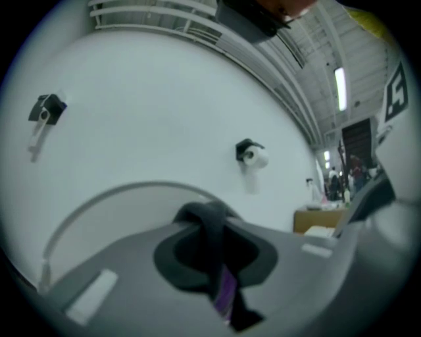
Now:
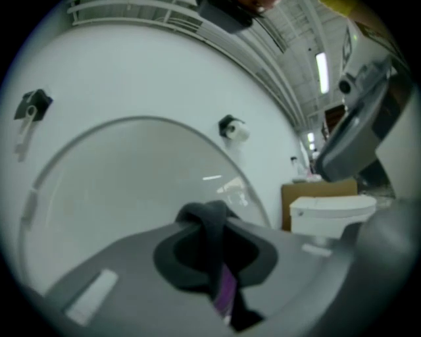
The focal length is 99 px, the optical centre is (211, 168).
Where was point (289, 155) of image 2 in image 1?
[304, 176]
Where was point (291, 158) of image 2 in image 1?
[307, 180]
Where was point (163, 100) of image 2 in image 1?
[179, 119]
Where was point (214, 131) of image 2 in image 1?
[231, 155]
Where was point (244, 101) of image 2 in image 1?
[262, 119]
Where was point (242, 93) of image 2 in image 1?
[261, 111]
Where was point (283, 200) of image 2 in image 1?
[295, 228]
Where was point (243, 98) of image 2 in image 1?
[261, 116]
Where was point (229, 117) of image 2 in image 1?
[248, 141]
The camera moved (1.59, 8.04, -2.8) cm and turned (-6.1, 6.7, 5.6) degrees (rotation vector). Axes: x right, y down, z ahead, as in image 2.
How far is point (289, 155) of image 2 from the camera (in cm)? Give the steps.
In image 1: (304, 176)
Lens distortion: too large to triangulate
Depth by eye: about 151.0 cm
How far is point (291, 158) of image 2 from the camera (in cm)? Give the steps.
In image 1: (307, 180)
Lens distortion: too large to triangulate
Depth by eye: about 154.1 cm
